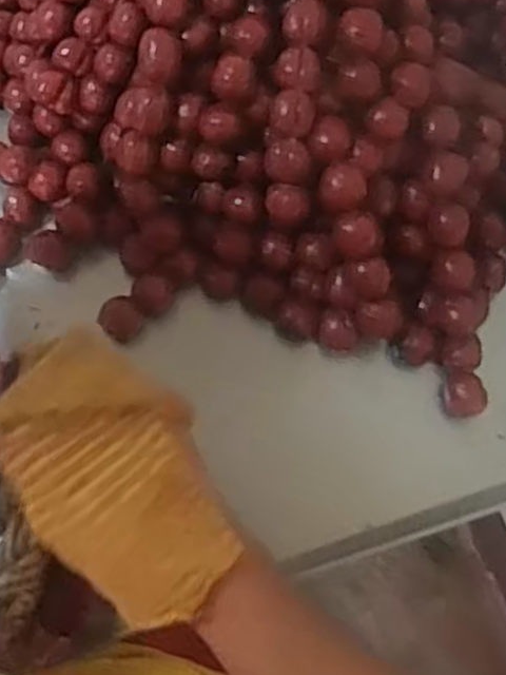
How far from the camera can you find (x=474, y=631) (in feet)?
5.03

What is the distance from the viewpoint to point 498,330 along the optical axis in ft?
2.48

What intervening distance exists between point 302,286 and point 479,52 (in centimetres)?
28.5

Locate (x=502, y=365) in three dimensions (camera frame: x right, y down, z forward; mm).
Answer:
(209, 18, 744)

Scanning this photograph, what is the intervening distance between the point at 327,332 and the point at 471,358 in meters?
0.12

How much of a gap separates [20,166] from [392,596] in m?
1.01

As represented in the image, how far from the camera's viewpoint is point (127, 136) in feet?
2.18

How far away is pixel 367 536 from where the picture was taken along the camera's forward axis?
2.285 feet

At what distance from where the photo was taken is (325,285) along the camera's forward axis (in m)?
0.70

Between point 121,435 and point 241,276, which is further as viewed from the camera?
point 241,276

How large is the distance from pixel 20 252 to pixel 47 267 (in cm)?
3.2

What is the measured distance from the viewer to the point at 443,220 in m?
0.67

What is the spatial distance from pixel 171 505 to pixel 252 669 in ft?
0.29

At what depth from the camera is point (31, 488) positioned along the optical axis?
1.399ft

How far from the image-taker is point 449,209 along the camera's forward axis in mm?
672

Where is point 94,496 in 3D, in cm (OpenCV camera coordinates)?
(-7.7, 7.3, 42.2)

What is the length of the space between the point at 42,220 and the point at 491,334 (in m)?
0.41

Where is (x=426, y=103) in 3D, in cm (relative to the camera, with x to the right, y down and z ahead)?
(13.4, -18.2, 63.9)

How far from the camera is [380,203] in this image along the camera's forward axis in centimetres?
67.6
